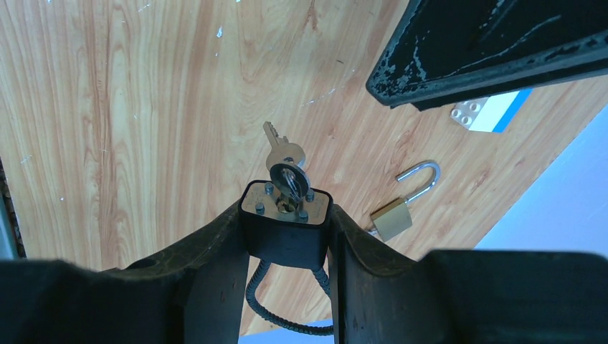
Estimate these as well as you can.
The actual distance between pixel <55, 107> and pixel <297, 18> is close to 7.2 in.
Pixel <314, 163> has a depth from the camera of 13.0 in.
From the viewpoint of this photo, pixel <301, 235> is 4.4 in away.
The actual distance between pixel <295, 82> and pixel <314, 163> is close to 3.9 in.
